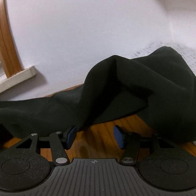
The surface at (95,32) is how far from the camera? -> Somewhere near 270 millimeters.
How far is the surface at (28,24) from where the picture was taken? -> About 206 millimeters.
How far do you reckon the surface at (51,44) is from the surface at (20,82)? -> About 140 millimeters, straight-line.
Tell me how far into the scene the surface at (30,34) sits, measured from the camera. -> Maybe 224 millimeters.
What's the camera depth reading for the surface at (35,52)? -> Depth: 251 millimeters.
